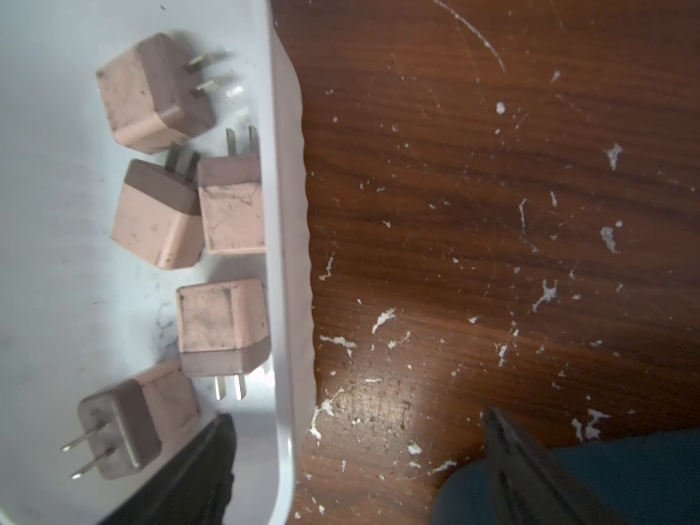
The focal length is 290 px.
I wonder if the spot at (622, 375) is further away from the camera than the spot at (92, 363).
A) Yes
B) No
B
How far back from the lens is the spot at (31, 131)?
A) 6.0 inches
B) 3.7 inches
A
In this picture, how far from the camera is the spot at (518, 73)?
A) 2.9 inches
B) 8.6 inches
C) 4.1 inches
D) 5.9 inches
D
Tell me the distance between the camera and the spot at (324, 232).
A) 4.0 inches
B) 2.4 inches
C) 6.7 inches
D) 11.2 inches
C
